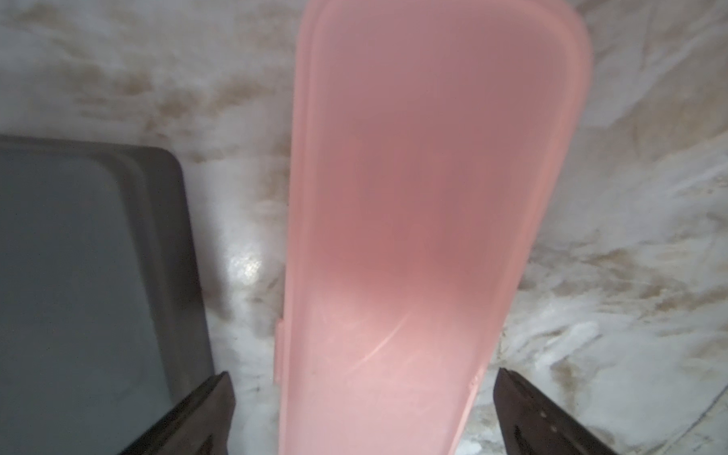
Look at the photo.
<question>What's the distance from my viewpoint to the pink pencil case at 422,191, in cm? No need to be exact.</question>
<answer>Somewhere near 9 centimeters.</answer>
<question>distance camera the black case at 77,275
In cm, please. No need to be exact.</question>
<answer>About 7 centimeters.</answer>
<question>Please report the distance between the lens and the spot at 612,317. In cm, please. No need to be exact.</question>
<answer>Roughly 11 centimeters from the viewpoint.</answer>
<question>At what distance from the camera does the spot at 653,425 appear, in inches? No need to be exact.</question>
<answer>I'd say 5 inches.</answer>
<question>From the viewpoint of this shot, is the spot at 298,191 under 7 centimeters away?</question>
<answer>No</answer>
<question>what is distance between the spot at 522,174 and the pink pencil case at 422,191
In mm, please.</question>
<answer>About 34 millimeters.</answer>
